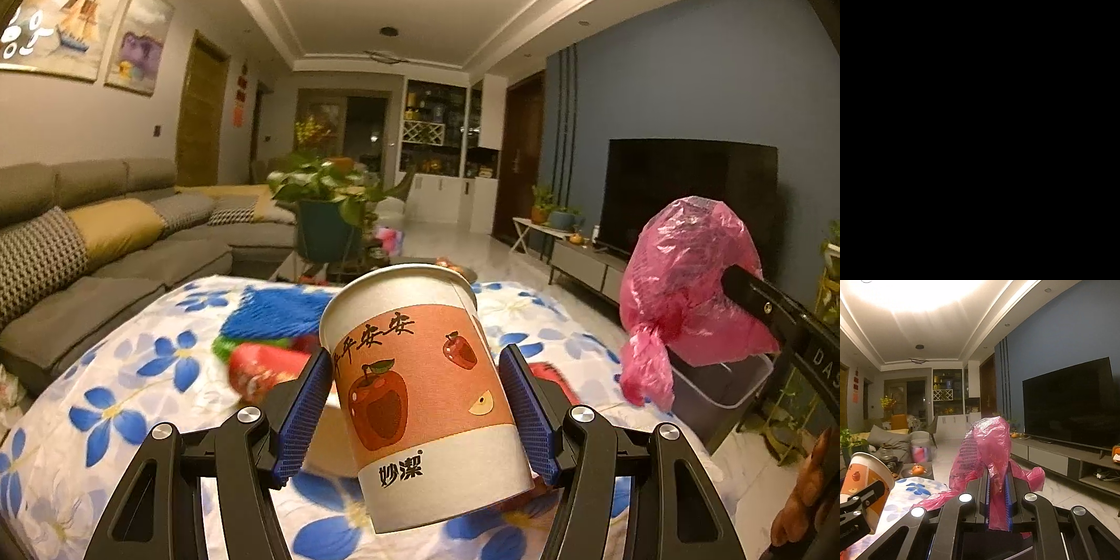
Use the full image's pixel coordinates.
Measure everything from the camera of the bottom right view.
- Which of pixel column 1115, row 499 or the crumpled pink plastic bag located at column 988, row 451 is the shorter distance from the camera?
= crumpled pink plastic bag located at column 988, row 451
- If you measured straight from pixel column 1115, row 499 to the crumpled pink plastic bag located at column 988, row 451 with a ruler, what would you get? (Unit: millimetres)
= 1537
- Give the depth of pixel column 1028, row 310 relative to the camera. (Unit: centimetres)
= 202.1
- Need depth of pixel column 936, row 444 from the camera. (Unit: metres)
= 3.953
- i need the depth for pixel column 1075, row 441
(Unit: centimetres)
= 143.6
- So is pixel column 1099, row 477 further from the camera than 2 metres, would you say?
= no
